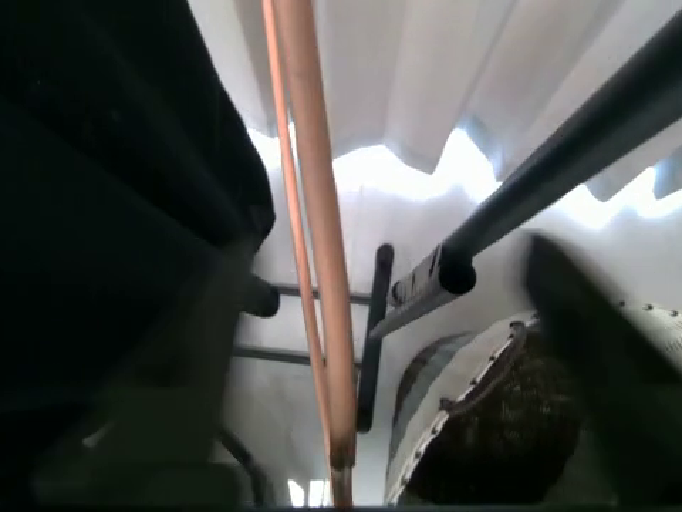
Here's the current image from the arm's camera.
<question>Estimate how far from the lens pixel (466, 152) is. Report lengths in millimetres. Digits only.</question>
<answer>1088</answer>
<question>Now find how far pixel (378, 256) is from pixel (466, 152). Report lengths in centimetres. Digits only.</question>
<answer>33.1</answer>
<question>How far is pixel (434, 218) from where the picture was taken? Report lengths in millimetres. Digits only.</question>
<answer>1075</answer>
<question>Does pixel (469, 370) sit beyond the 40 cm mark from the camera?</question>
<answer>yes</answer>
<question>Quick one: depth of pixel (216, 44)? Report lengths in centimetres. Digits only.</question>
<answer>74.5</answer>
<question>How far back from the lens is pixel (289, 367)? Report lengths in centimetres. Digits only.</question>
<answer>101.8</answer>
